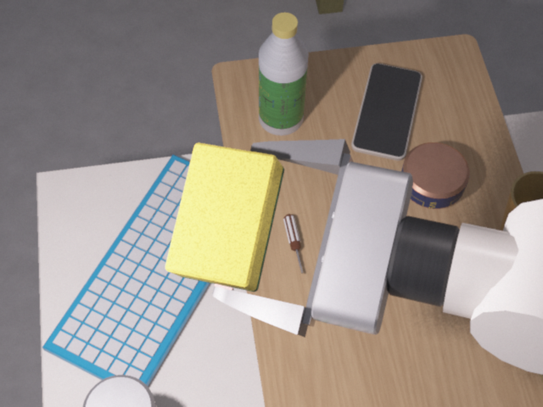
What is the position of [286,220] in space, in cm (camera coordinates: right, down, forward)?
(1.9, 2.1, 110.6)

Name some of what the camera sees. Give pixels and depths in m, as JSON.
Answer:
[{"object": "phone", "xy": [387, 112], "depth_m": 1.197}, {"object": "sponge", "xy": [226, 216], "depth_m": 0.679}]

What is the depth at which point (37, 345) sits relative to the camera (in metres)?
1.781

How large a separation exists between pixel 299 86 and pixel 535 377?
451mm

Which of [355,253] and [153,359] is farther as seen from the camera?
[153,359]

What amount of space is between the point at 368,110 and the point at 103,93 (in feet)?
3.469

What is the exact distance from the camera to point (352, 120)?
47.21 inches

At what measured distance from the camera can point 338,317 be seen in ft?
2.119

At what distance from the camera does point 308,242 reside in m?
1.105

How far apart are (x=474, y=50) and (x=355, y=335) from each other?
1.567 ft

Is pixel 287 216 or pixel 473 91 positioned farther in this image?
pixel 473 91

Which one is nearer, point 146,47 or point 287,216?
point 287,216

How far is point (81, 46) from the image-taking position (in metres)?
2.173

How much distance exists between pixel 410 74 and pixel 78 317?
1.845 feet

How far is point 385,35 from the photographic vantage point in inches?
86.80

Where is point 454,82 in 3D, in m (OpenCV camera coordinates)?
(0.257, -0.170, 1.235)

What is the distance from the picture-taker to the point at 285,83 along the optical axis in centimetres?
108.7

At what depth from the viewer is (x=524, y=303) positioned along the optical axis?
588 millimetres
